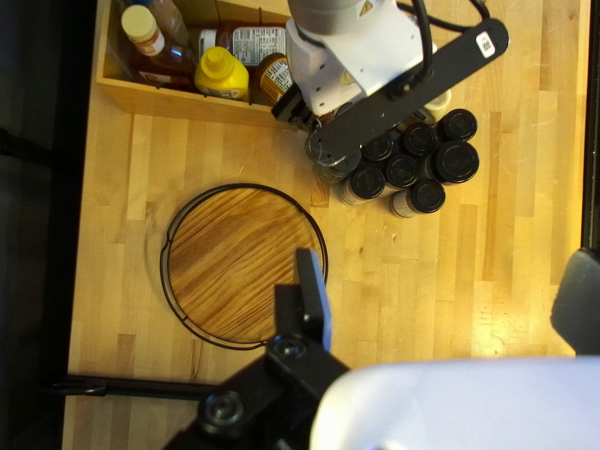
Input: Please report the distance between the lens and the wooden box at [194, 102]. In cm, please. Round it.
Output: 59 cm
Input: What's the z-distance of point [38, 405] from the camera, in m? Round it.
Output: 0.80 m
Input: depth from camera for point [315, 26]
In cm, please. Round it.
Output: 34 cm
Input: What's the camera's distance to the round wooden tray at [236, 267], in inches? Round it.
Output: 25 in
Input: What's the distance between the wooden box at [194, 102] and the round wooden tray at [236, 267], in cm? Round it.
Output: 24 cm
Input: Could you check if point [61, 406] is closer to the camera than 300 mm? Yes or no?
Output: no
